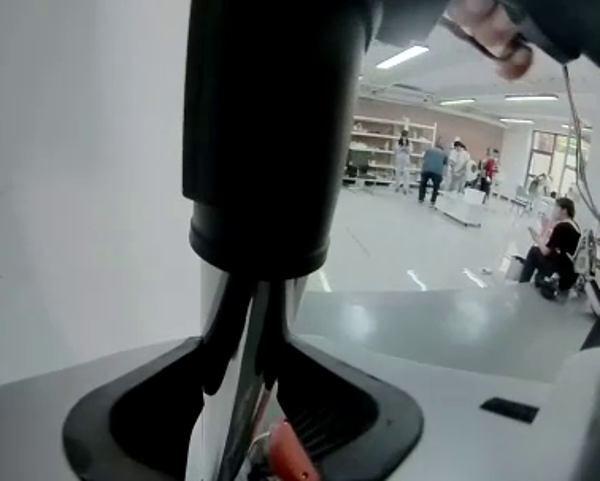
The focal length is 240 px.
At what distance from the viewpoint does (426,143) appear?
217.41 inches

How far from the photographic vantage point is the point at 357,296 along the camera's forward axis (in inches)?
67.53

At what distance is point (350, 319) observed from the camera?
1.477m

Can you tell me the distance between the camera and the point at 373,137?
5.548 metres

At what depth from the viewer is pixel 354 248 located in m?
2.984

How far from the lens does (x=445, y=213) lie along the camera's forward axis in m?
4.561

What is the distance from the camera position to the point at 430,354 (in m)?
1.219

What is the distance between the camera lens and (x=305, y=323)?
4.638 feet
